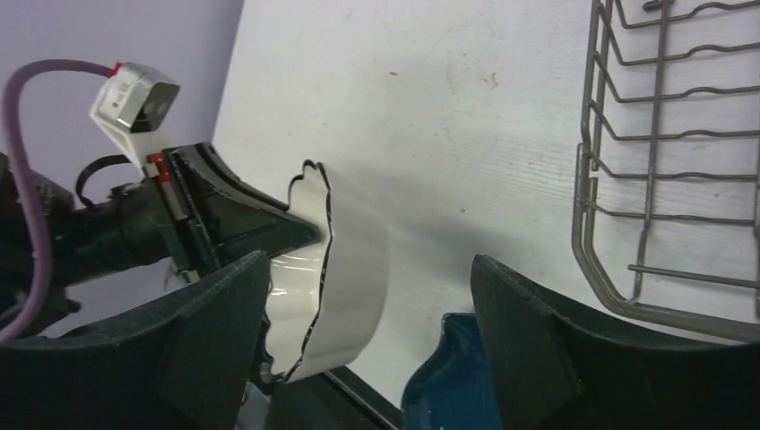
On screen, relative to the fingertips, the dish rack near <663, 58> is higher.
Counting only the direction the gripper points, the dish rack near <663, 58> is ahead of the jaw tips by 0.19 m.
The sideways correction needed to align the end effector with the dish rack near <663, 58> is 0.21 m right.
